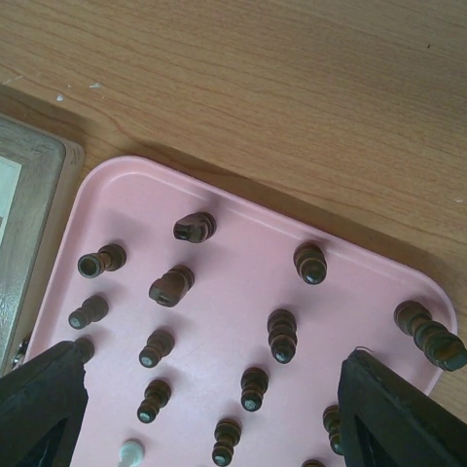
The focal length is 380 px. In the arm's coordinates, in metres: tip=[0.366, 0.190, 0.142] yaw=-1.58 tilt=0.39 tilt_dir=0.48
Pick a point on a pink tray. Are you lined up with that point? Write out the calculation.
Pink tray: at (130, 201)
Spot straight below the gripper: (258, 269)
Offset right in the image ~ -0.076 m
Offset up in the image ~ 0.037 m
Image right, in the arm's axes = (cos(yaw), sin(yaw)) = (cos(-1.58), sin(-1.58)) = (-0.009, -1.000)
Image up, in the arm's axes = (-sin(yaw), cos(yaw)) = (1.000, -0.009)
Move = offset right * image right + offset up * image up = -0.076 * (-0.009, -1.000) + 0.037 * (1.000, -0.009) = (0.038, 0.076) m
Target = tip + move = (0.366, 0.190) + (0.038, 0.076) = (0.404, 0.266) m
Distance to move = sqrt(0.038**2 + 0.076**2) = 0.085 m
Lined up (within 0.02 m)? 0.085 >= 0.02, so no
